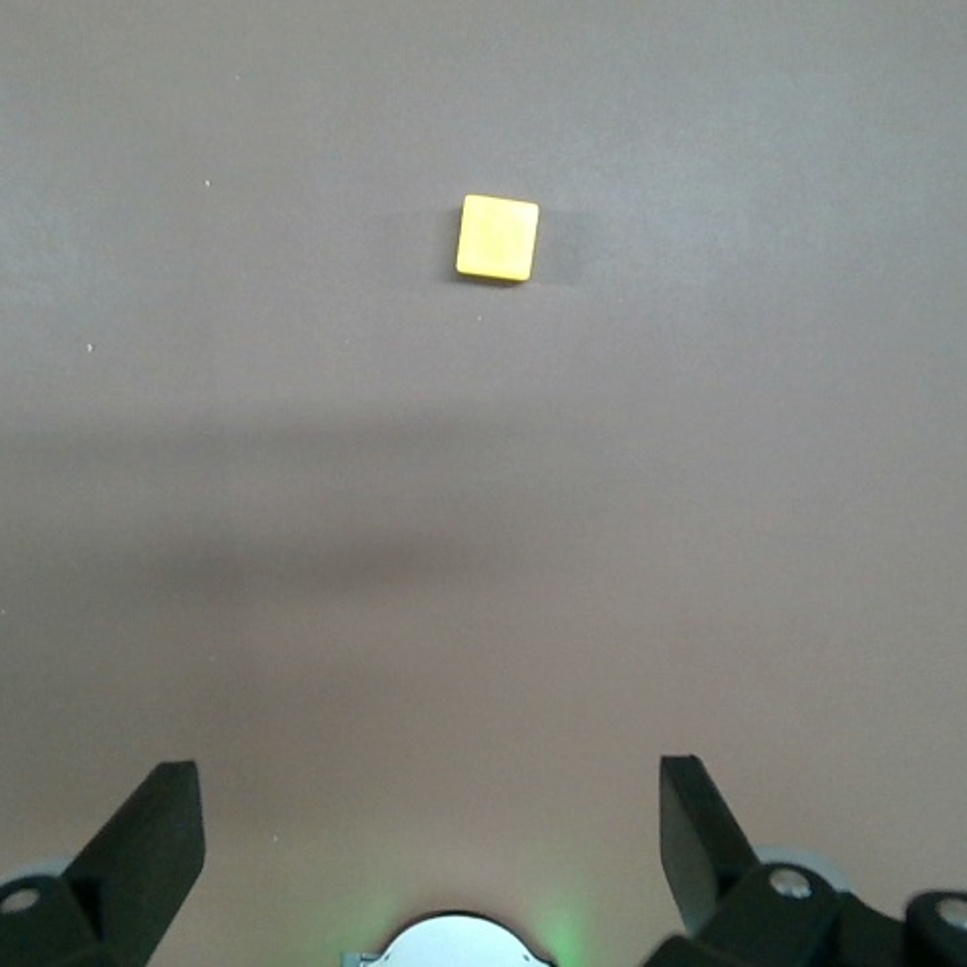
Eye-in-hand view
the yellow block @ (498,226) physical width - 0.051 metres
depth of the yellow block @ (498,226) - 0.520 metres
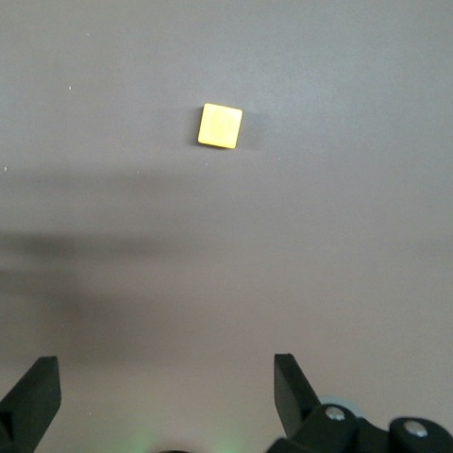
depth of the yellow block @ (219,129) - 0.475 metres
